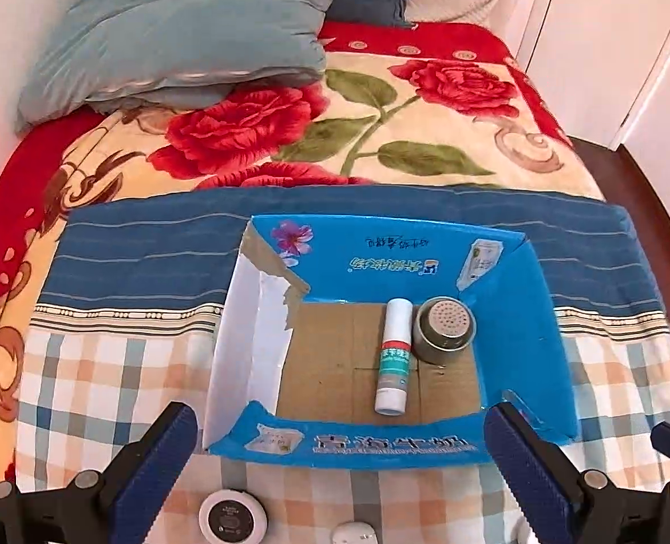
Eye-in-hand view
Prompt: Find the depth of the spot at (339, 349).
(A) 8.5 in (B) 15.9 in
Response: B

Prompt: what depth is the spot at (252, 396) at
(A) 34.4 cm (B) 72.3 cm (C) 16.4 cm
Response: A

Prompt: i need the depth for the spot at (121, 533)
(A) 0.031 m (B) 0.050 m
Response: B

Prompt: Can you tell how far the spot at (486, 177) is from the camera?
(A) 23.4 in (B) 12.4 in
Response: A

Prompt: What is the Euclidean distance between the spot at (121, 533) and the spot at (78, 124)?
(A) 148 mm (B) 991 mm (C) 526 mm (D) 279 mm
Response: B

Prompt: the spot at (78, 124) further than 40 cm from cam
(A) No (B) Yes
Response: B

